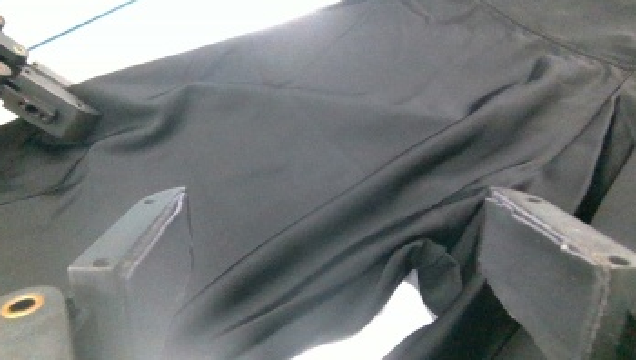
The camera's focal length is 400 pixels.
Give the 3D distance separating the spot at pixel (137, 171) and the fabric at (324, 131). Round it.
Answer:
About 10 cm apart.
In terms of distance to the camera, which is greater: the spot at pixel (397, 260) or the fabric at (324, 131)?
Answer:
I think the fabric at (324, 131).
Which is at a greater distance from the camera, the spot at pixel (464, 348) or the spot at pixel (302, 50)?
Answer:
My answer is the spot at pixel (302, 50).
When you look at this photo, can you tell me which of the two, the spot at pixel (304, 62) or the spot at pixel (338, 153), is positioned farther away from the camera that took it?
Answer:
The spot at pixel (304, 62) sits farther back.
What distance is the spot at pixel (217, 46) from the camera at? Round it.
Answer:
The camera is 26 cm from the spot at pixel (217, 46).
Can you estimate how far the spot at pixel (304, 62) is from the spot at pixel (338, 153)? Round it.
Answer:
Approximately 8 cm.
